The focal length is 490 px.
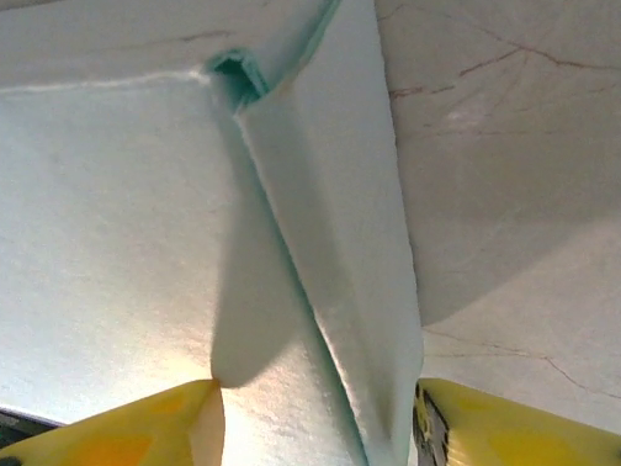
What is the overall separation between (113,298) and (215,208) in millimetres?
37

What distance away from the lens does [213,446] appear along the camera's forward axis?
3.37 inches

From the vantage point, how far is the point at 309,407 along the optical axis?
3.53 inches

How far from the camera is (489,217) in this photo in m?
0.099

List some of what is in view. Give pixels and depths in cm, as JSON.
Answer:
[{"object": "box", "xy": [72, 233], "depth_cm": 7.6}]

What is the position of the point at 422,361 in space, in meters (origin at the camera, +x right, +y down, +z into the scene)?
(0.032, 0.037, 0.142)

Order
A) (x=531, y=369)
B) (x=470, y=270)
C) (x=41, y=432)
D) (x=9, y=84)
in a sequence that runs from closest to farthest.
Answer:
1. (x=9, y=84)
2. (x=470, y=270)
3. (x=531, y=369)
4. (x=41, y=432)

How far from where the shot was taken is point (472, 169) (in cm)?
9.2

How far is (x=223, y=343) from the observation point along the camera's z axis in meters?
0.083

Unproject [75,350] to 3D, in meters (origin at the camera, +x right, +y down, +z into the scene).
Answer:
(-0.053, 0.027, 0.110)

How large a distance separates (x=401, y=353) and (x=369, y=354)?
0.025 meters

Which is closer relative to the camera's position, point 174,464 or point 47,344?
point 174,464

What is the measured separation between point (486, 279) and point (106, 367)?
0.090m

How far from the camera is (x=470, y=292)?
0.388 ft

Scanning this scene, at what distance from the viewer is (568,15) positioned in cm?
6.8

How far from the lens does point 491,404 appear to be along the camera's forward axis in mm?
77

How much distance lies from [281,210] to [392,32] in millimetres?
40

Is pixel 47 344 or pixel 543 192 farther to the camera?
pixel 47 344
